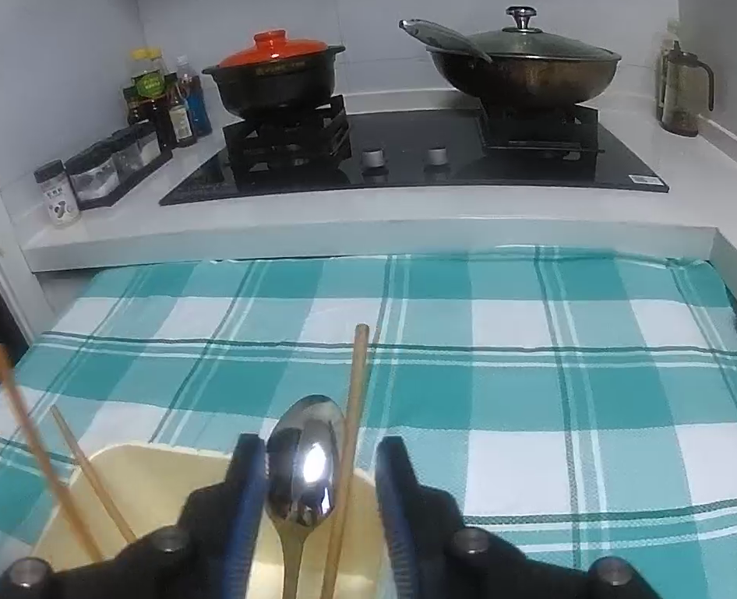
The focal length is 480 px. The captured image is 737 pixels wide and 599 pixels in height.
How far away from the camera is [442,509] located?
9.2 centimetres

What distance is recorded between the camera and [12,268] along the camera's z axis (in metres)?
0.620

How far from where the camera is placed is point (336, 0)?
0.883 metres

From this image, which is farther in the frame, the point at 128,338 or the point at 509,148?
the point at 509,148

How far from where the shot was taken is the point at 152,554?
0.070 metres

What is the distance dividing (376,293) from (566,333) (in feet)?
0.663

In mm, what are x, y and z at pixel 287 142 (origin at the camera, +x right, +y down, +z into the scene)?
(-128, -258, 749)

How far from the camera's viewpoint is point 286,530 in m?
0.186

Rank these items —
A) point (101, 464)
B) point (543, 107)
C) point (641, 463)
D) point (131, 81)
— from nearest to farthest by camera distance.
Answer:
point (101, 464)
point (641, 463)
point (543, 107)
point (131, 81)

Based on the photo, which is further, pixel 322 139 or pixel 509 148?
pixel 322 139

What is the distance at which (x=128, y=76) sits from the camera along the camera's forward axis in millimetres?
896

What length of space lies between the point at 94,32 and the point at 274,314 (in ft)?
2.576

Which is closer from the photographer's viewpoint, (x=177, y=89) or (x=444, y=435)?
(x=444, y=435)

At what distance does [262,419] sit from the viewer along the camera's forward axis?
38.2 cm

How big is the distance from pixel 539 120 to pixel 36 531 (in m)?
0.814

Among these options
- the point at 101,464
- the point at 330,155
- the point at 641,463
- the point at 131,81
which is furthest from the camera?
the point at 131,81

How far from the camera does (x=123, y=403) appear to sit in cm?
40.9

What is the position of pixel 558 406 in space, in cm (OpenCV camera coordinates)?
(15.5, 8.5, 36.0)

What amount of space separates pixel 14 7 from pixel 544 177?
906 millimetres

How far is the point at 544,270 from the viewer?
513 mm

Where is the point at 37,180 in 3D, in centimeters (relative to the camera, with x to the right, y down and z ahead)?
(-56.3, -21.5, 66.3)

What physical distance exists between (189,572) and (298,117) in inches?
30.72

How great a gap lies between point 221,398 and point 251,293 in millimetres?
163
